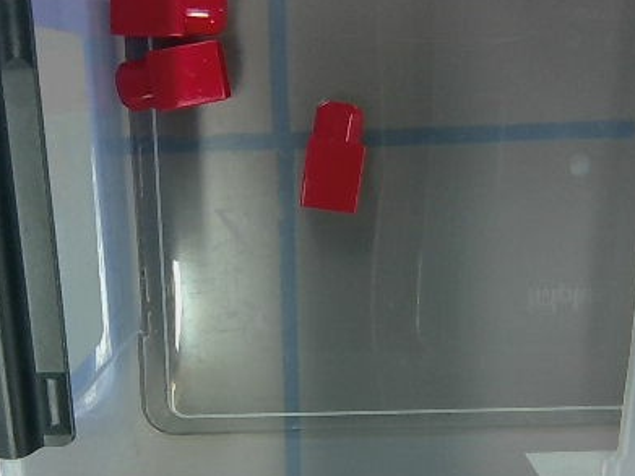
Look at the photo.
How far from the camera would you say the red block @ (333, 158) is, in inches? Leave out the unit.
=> 16.4
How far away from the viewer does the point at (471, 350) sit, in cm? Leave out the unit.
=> 47.6
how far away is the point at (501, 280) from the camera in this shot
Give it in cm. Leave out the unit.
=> 46.7
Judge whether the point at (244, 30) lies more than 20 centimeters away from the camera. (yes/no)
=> Yes
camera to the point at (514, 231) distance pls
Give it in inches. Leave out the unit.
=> 18.1
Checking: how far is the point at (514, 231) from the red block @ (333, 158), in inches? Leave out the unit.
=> 4.9
